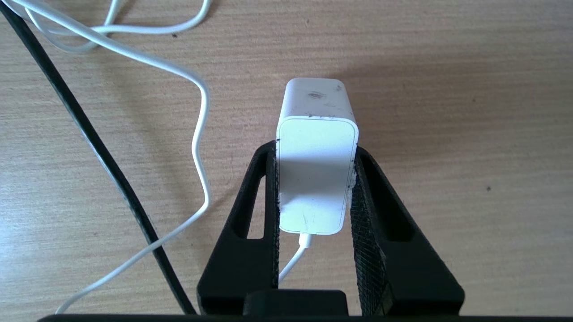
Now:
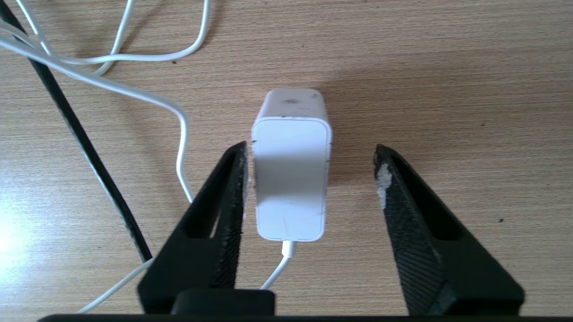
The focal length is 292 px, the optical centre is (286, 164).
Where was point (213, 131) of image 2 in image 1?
[217, 108]
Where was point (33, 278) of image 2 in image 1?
[18, 272]
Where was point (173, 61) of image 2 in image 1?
[174, 35]
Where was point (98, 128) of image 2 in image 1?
[90, 105]
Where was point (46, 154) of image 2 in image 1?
[31, 135]
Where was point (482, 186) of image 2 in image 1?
[473, 159]
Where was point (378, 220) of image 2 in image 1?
hidden
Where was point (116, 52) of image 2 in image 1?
[110, 22]
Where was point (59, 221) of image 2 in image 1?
[47, 208]
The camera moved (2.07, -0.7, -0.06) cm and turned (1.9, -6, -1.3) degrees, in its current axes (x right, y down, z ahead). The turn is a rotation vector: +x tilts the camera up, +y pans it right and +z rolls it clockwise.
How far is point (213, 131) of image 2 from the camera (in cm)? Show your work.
Same point in image 1: (217, 108)
Lens distortion: small
Without the rotation = (217, 108) rotated by (-1.9, 6, 1.3) degrees = (250, 118)
Shift in x = 250 − 213 = 37 px
Pixels from centre = 250 − 286 = -36 px
Depth = (focal length × move right − pixels from centre × move ahead) / shift = (292 × 2.07 − (-36) × (-0.06)) / 37 = (604.44 − 2.16) / 37 = 602.28 / 37 = 16.3 cm
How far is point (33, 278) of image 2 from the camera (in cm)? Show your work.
Same point in image 1: (18, 272)
Lens distortion: small
Without the rotation = (18, 272) rotated by (-1.9, 6, 1.3) degrees = (65, 268)
Shift in x = 65 − 33 = 32 px
Pixels from centre = 65 − 286 = -221 px
Depth = (focal length × move right − pixels from centre × move ahead) / shift = (292 × 2.07 − (-221) × (-0.06)) / 32 = (604.44 − 13.26) / 32 = 591.18 / 32 = 18.5 cm
